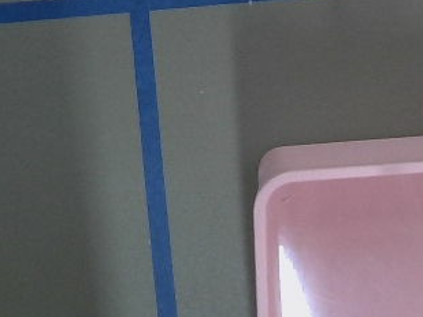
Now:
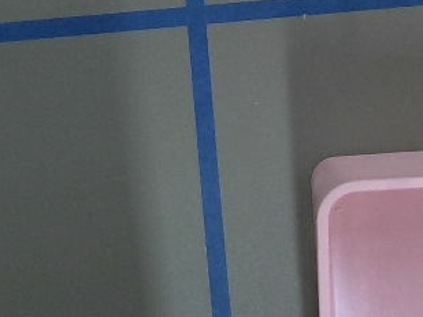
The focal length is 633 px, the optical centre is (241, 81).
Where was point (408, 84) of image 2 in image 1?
[356, 71]
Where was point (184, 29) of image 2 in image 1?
[126, 16]
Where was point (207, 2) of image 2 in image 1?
out of view
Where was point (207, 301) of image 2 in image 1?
[152, 295]
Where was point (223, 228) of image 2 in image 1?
[168, 221]
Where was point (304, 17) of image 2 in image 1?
[250, 3]
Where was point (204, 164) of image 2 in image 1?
[148, 155]
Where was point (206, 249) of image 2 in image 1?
[150, 242]
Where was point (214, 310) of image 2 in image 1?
[159, 305]
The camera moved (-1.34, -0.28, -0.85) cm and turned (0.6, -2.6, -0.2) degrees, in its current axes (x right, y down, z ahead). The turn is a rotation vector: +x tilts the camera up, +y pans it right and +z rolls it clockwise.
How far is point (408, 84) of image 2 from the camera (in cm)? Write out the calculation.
Same point in image 1: (356, 71)
Lens distortion: small
Corrected for the turn = (356, 71) rotated by (-0.6, 2.6, 0.2) degrees = (386, 78)
Parallax in x = 386 − 408 = -22 px
Pixels from centre = 386 − 241 = 145 px
Depth = (focal length × move right − pixels from centre × move ahead) ÷ parallax = (633 × (-1.34) − 145 × (-0.85)) ÷ (-22) = (-848.22 − (-123.25)) ÷ (-22) = -724.97 ÷ (-22) = 33.0 cm
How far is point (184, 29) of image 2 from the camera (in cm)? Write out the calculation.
Same point in image 1: (126, 16)
Lens distortion: small
Corrected for the turn = (126, 16) rotated by (-0.6, 2.6, 0.2) degrees = (156, 23)
Parallax in x = 156 − 184 = -28 px
Pixels from centre = 156 − 241 = -85 px
Depth = (focal length × move right − pixels from centre × move ahead) ÷ parallax = (633 × (-1.34) − (-85) × (-0.85)) ÷ (-28) = (-848.22 − 72.25) ÷ (-28) = -920.47 ÷ (-28) = 32.9 cm
